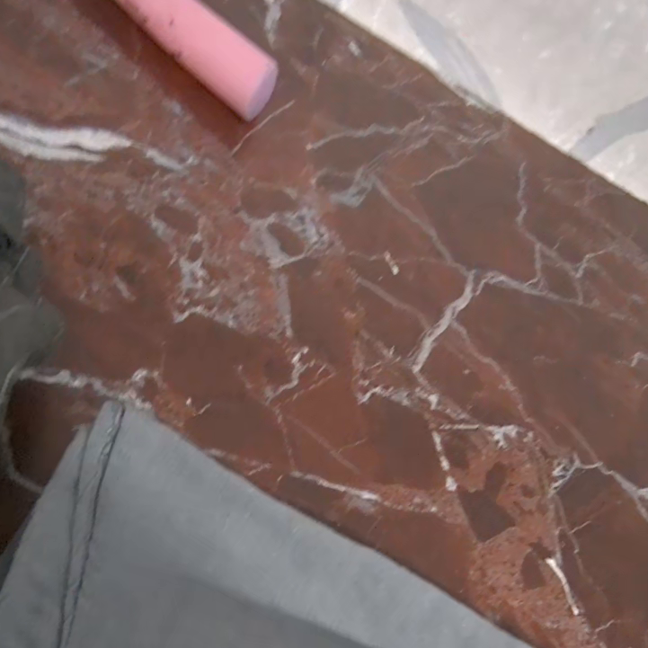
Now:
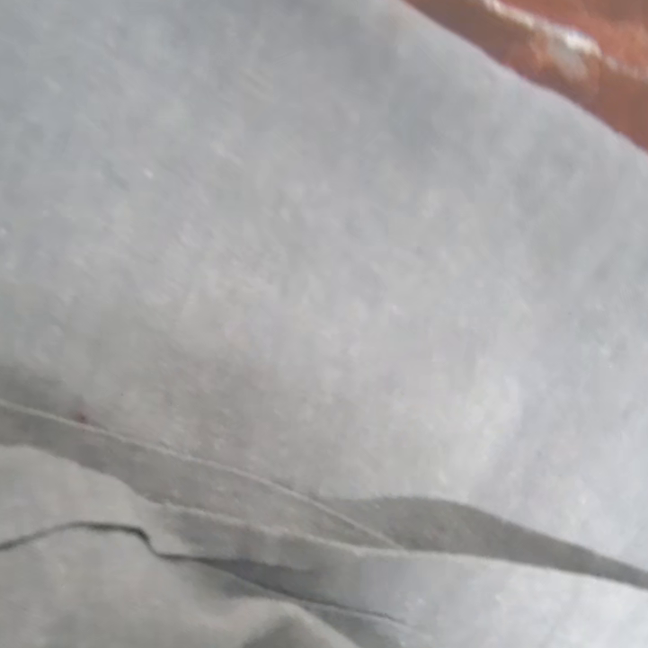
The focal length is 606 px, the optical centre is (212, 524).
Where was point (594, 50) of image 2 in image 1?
[377, 499]
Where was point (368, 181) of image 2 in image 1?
[270, 572]
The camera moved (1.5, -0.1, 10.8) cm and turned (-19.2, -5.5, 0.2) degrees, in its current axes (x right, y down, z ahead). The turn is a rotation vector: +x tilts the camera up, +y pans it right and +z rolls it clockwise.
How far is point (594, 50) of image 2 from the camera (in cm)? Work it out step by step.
In image 1: (377, 499)
Lens distortion: small, but non-square pixels can throw off triangulation
Depth ≈ 13.3 cm
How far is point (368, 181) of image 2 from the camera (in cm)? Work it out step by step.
In image 1: (270, 572)
Lens distortion: small, but non-square pixels can throw off triangulation
Depth ≈ 10.7 cm
